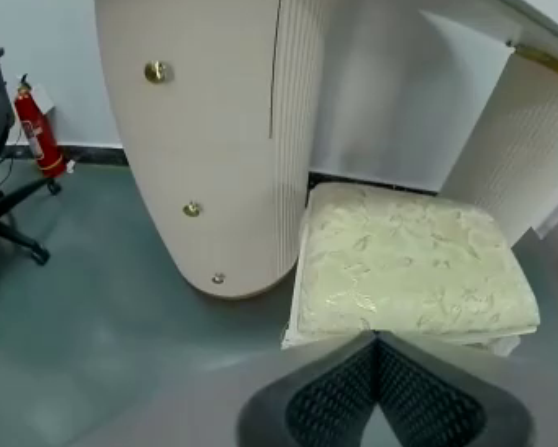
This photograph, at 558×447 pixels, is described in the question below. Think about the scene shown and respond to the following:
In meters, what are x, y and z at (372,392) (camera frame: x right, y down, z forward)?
(0.038, 0.080, 0.097)

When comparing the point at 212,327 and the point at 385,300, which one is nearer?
the point at 385,300

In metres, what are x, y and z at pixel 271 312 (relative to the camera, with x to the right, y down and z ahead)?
(-0.027, 0.238, 0.668)

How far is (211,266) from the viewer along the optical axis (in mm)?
553

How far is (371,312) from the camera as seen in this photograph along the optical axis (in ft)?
0.76

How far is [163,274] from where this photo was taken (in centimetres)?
75.3

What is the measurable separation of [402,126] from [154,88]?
2.427 ft

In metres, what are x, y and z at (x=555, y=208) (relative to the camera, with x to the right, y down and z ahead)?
(1.384, -0.071, 0.734)

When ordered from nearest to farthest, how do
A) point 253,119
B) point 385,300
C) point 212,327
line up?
point 385,300 → point 253,119 → point 212,327

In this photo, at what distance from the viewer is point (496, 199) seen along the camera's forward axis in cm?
40.0

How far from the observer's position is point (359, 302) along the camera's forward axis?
24.0cm

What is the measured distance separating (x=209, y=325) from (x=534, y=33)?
86.6cm

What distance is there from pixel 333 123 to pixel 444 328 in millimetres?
732

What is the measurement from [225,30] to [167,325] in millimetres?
663

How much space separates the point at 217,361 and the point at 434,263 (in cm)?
55.1

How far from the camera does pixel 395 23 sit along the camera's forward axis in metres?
0.52

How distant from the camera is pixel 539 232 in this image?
0.84 metres

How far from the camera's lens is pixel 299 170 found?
484 mm

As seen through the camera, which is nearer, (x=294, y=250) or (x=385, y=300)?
(x=385, y=300)

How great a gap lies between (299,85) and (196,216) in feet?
0.87

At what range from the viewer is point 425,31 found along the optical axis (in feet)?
1.65

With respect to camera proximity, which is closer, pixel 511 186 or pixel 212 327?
pixel 511 186

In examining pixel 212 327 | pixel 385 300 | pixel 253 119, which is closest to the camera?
pixel 385 300
